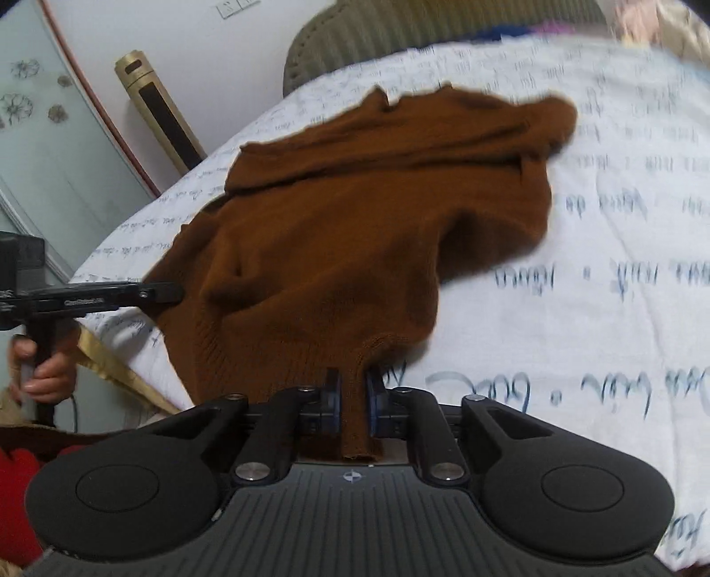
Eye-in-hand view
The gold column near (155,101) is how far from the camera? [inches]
roughly 36.2 in

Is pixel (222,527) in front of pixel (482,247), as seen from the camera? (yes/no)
yes

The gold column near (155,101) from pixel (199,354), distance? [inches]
roughly 49.2 in

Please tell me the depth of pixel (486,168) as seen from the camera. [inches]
roughly 10.0 in

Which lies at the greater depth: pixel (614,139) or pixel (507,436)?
pixel (614,139)

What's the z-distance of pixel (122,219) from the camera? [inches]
roughly 40.6 in

